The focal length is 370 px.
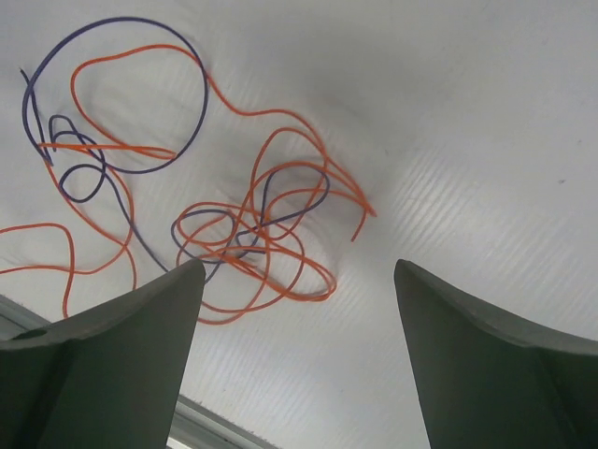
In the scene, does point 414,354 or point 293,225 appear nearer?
point 414,354

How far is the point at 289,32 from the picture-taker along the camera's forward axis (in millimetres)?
202

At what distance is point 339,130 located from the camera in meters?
0.21

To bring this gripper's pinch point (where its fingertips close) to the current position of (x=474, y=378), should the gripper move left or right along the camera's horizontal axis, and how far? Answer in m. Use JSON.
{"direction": "right", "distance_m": 0.041}

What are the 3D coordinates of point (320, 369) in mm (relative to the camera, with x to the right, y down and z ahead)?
(14, 96, 251)

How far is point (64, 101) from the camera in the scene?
0.742ft

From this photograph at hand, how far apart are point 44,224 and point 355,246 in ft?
0.70

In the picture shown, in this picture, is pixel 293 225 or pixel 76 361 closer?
pixel 76 361

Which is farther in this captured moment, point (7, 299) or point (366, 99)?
point (7, 299)

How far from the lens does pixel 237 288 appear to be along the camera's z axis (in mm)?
244

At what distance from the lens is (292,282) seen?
23.8 cm

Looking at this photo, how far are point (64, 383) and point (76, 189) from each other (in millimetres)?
213

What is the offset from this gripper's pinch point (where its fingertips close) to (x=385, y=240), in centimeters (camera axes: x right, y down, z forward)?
(5.4, -1.1, 7.5)

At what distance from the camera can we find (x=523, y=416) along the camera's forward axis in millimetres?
65

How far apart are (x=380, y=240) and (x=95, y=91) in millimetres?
198

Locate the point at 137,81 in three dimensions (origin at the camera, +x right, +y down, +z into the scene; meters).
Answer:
(-0.098, -0.089, 0.218)

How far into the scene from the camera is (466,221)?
216 millimetres

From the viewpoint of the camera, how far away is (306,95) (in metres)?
0.21

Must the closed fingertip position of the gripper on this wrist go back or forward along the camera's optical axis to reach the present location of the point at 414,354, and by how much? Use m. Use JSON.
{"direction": "back", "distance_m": 0.023}

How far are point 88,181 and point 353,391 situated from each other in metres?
0.23

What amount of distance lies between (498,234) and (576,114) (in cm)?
7.5

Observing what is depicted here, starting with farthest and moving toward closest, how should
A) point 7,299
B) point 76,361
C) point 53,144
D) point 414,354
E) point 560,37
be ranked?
point 7,299 > point 53,144 > point 560,37 > point 414,354 > point 76,361

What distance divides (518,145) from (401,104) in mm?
69

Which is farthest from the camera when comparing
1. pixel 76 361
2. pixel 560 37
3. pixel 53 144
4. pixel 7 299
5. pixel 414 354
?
pixel 7 299

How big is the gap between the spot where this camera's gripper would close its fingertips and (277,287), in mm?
94

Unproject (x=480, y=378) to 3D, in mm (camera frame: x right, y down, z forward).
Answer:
(40, 33, 80)

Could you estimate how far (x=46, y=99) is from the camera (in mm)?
227
